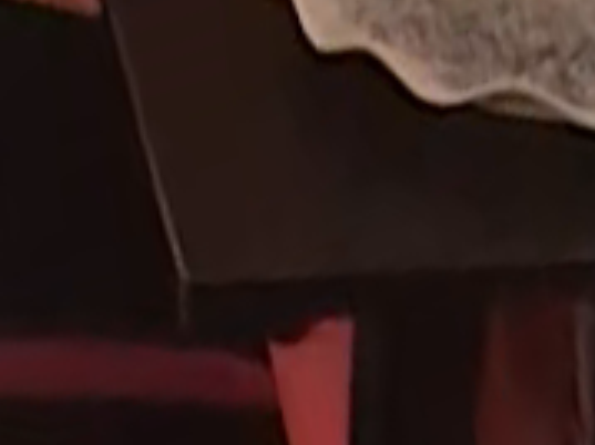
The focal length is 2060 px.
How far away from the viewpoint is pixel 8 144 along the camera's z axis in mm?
1146

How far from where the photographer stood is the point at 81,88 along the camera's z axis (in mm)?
1116

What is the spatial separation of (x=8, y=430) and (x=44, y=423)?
0.68 inches

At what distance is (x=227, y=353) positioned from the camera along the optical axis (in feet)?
3.09

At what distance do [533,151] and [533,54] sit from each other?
28mm

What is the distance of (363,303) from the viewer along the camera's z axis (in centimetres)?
55.4

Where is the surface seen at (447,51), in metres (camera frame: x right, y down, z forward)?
(0.044, -0.050, 0.607)

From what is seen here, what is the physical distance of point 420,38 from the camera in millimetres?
615

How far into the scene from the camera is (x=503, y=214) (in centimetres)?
63.7

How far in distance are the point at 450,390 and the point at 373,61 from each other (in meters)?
0.10

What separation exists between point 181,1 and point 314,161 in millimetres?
182

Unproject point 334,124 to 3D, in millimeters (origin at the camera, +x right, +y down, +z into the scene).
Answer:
(11, -30, 626)

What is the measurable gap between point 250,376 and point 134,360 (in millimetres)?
62

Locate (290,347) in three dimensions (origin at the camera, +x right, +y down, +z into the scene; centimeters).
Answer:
(-0.3, 5.8, 95.6)

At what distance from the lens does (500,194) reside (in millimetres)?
628

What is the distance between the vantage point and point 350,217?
65.9cm

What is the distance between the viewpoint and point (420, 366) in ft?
1.91
